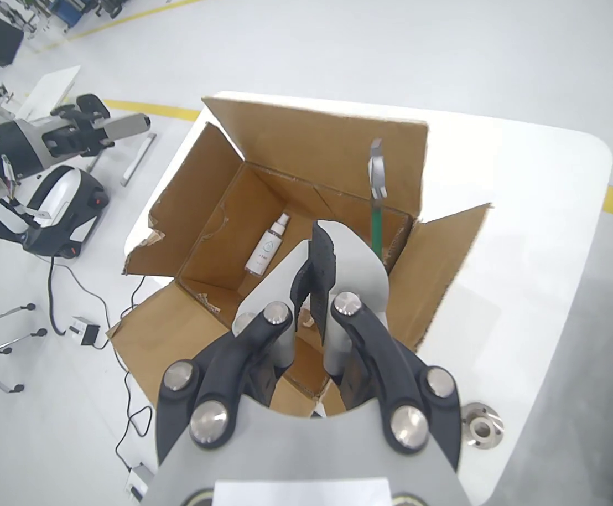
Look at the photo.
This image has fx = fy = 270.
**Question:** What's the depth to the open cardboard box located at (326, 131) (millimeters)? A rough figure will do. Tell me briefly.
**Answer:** It's 260 millimetres away.

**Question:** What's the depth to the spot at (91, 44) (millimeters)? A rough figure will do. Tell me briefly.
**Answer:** It's 3585 millimetres away.

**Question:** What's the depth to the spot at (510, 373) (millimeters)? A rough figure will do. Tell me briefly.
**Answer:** It's 343 millimetres away.

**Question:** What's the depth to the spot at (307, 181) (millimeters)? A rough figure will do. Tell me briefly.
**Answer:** It's 384 millimetres away.

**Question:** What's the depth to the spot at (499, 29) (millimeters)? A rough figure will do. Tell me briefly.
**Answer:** It's 1128 millimetres away.

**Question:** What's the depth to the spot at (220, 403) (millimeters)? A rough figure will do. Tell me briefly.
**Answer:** It's 61 millimetres away.

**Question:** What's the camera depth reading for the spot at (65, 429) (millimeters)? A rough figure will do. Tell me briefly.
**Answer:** The depth is 1489 millimetres.

